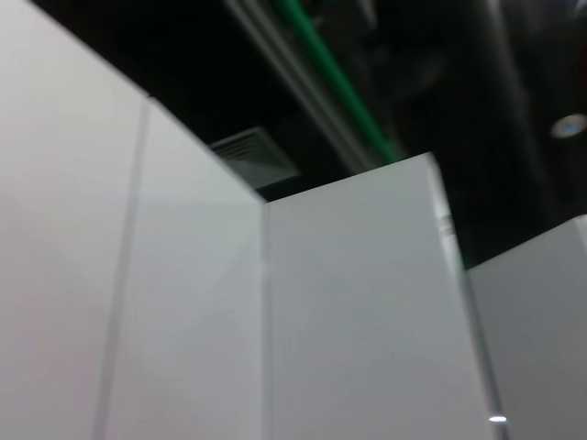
For the spot at pixel [105, 384] and the spot at pixel [144, 272], whose distance to the camera is larger?
spot at pixel [144, 272]
From where this photo was taken, how far away is the spot at pixel [240, 247] (cm)? Just the number.
115.6
How far does the camera sit from the spot at pixel [384, 255] (cm)? Just the number.
109.3
From the spot at pixel [105, 384], how far is the spot at pixel [60, 29] (cm)? Just the number.
56.3
